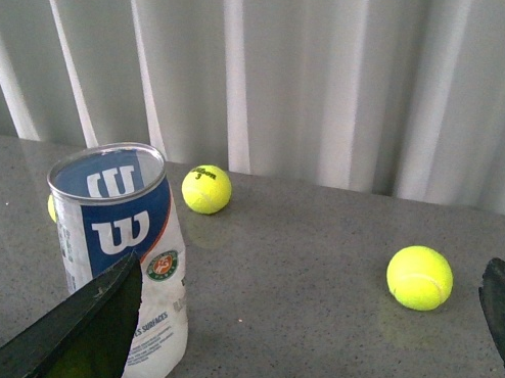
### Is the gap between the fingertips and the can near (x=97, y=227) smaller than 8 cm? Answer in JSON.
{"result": false}

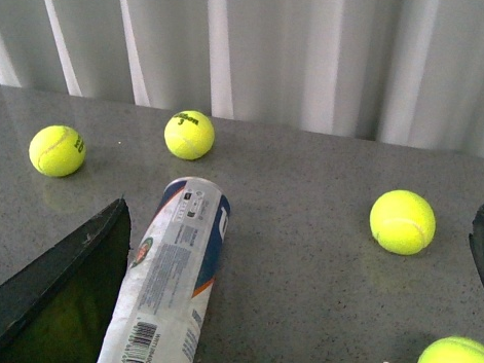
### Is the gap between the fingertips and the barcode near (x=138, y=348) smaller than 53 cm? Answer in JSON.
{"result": true}

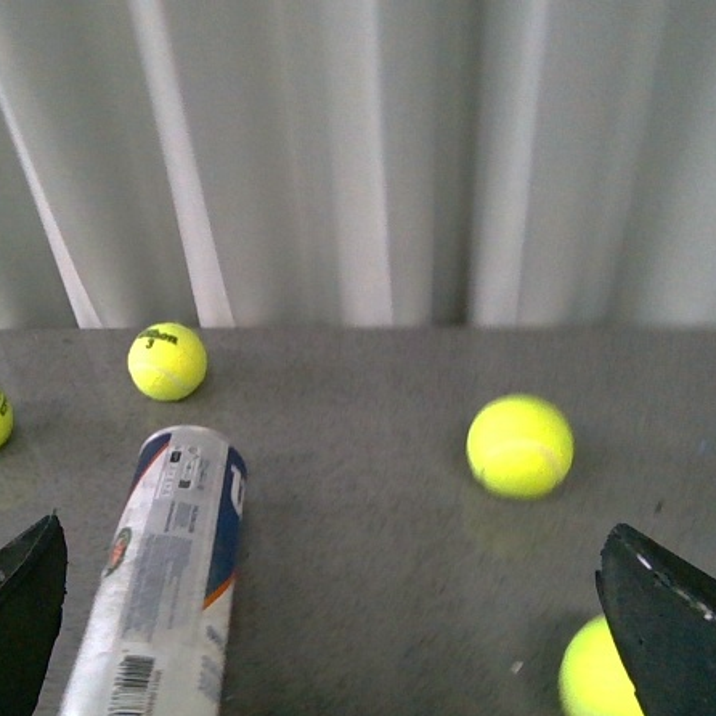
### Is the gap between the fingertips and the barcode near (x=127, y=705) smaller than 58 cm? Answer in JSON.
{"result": true}

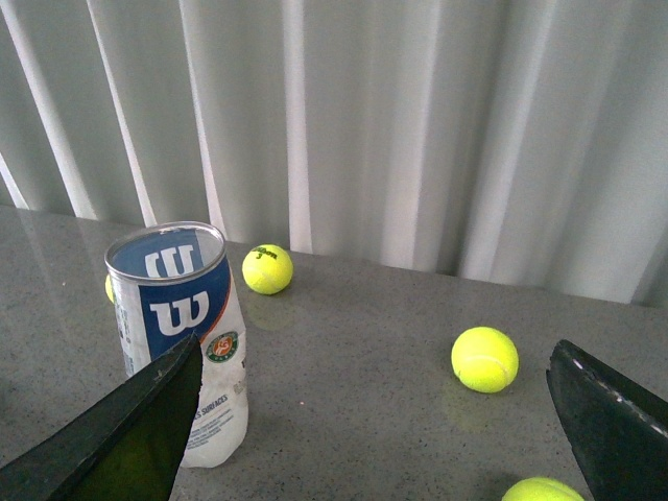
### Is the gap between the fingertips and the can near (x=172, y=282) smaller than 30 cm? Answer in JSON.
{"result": true}

